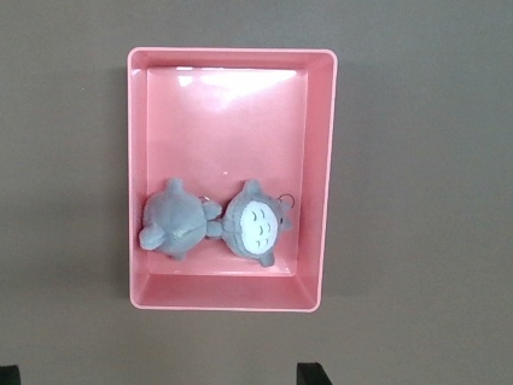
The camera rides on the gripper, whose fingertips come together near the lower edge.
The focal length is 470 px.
Along the tool's pointing axis, how far past the tip is the grey toy at 178,219?
Answer:
The approach depth from the fingertips to the grey toy at 178,219 is about 443 millimeters.
